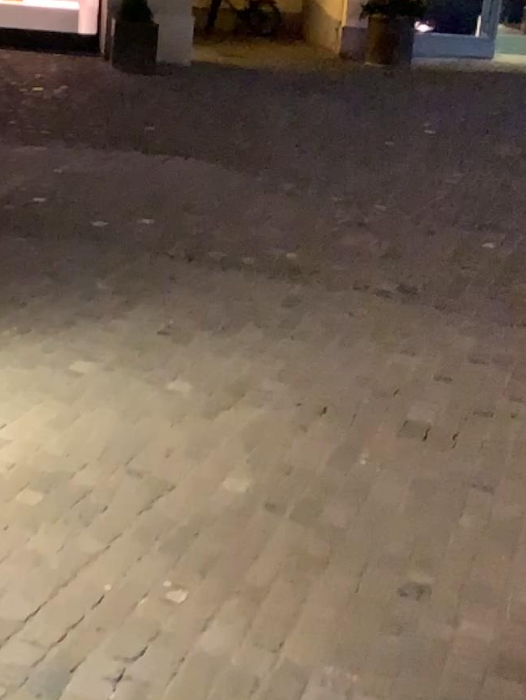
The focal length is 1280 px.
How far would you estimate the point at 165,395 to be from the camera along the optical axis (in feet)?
15.9

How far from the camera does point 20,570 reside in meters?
3.53

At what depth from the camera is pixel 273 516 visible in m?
4.05

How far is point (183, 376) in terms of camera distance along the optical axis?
5.03 meters

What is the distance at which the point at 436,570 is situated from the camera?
3.86 metres
